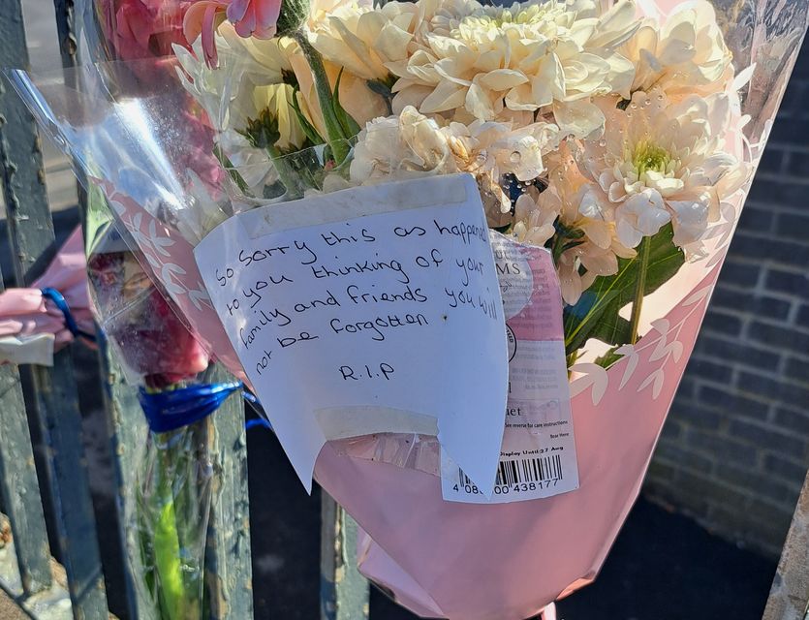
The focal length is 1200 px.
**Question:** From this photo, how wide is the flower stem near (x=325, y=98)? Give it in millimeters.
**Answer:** Approximately 5 millimeters.

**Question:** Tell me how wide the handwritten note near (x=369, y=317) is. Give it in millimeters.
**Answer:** It measures about 105 millimeters.

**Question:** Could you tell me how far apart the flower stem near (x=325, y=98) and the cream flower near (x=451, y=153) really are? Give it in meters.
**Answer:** Roughly 0.052 meters in a straight line.

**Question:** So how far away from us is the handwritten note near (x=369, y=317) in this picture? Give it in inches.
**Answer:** 15.3 inches.

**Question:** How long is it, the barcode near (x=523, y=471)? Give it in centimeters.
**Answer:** Around 3.5 centimeters, longest side.

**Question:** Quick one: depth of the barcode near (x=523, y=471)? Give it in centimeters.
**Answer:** I'd estimate 40.5 centimeters.

